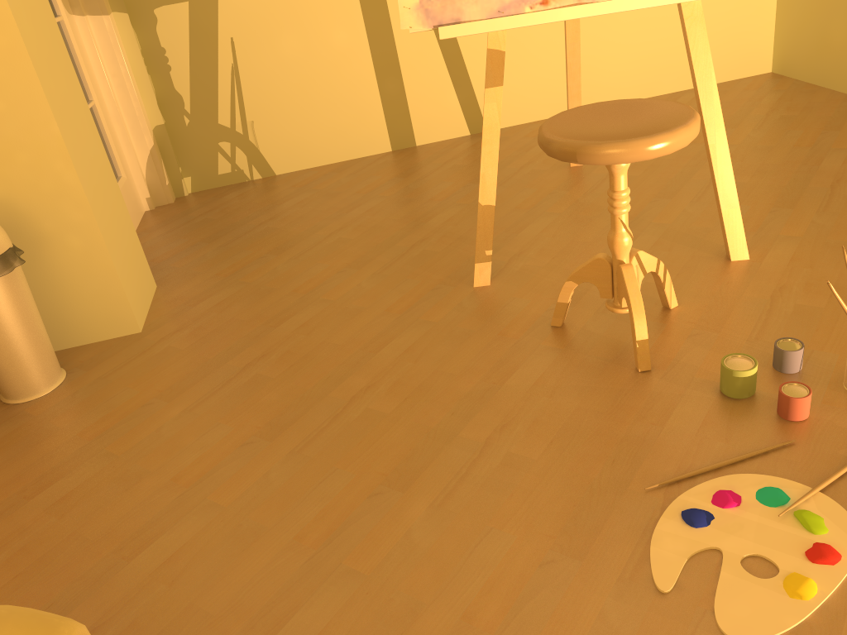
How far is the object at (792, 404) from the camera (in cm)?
149.9
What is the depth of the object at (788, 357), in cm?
163.5
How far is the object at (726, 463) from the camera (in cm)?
141.4
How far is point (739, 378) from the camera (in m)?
1.552
